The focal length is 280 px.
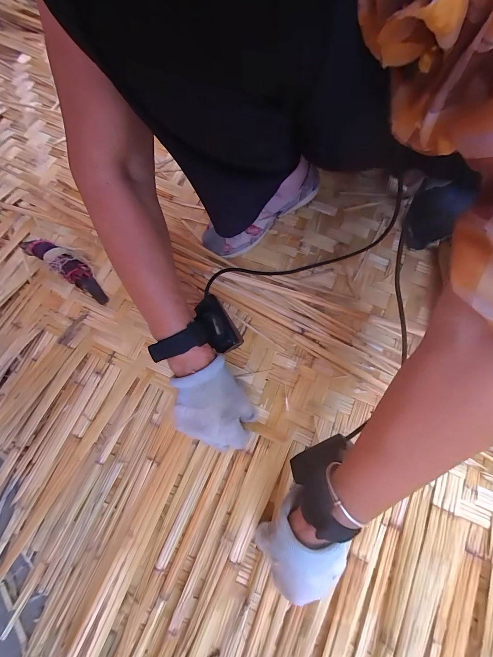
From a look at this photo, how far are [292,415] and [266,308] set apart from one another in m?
0.160

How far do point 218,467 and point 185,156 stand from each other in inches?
13.77

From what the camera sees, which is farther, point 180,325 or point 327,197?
point 327,197

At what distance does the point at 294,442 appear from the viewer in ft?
1.244

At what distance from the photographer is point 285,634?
1.043 ft

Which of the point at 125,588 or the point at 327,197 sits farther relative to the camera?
the point at 327,197

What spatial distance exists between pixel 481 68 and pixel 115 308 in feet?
1.493

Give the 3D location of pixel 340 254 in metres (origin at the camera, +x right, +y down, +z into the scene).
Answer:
(0.155, -0.122, 0.466)

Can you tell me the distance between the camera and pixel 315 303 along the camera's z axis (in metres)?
0.440

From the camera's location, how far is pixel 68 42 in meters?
0.198

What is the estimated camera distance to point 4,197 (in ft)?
1.577

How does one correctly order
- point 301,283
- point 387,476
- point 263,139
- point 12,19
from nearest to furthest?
point 387,476, point 263,139, point 301,283, point 12,19

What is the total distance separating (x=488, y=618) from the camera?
1.053 ft

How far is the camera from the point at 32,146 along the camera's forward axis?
0.521m

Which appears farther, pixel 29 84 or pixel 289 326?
pixel 29 84

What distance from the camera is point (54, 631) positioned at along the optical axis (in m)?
0.319

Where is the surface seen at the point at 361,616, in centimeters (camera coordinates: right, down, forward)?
(13.3, 33.4, 32.8)

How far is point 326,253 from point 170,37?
13.27 inches

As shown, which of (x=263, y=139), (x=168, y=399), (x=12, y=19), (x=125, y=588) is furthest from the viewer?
(x=12, y=19)

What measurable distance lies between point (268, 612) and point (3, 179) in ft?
2.487

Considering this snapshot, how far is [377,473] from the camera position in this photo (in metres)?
0.217

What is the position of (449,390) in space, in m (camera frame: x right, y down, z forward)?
(0.132, 0.040, 0.184)

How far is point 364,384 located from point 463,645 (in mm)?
298
